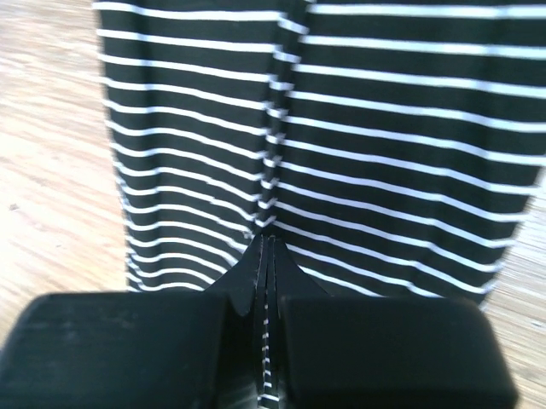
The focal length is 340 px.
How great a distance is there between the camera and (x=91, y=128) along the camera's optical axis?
0.183 m

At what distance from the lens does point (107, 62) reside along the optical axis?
0.462ft

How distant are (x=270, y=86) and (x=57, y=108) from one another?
137 millimetres

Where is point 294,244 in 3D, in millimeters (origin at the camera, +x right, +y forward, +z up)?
(9, 154, -18)

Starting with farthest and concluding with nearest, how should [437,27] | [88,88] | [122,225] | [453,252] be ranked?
1. [122,225]
2. [88,88]
3. [453,252]
4. [437,27]

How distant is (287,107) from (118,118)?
3.09 inches

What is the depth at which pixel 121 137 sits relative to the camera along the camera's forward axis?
0.154m

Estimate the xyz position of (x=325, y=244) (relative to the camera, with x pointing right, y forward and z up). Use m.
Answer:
(0.023, 0.148, -0.018)

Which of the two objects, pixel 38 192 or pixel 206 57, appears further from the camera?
pixel 38 192

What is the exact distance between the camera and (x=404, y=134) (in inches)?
4.65

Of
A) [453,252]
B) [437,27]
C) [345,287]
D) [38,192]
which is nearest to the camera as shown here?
[437,27]

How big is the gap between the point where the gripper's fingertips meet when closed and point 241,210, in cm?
2.0

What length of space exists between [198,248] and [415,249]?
0.105 m

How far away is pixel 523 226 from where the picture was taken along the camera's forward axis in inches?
4.49

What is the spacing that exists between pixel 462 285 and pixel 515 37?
8.4cm

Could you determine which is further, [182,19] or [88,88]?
[88,88]

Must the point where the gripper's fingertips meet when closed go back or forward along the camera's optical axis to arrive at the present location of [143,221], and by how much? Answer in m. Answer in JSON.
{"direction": "forward", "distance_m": 0.020}

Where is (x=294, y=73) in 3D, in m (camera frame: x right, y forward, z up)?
(0.008, 0.125, 0.049)

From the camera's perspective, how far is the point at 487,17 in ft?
0.318

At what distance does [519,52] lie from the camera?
97 mm

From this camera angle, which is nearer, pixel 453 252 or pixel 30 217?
pixel 453 252

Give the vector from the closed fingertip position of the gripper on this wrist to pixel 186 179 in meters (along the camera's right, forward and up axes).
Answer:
(-0.039, 0.011, 0.030)

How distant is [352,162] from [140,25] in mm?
103

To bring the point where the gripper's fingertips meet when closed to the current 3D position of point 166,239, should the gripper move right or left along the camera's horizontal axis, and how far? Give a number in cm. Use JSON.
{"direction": "left", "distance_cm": 5.4}

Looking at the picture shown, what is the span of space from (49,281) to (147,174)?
176mm

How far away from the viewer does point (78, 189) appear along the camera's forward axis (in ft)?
0.681

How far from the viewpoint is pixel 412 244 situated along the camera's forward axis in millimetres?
131
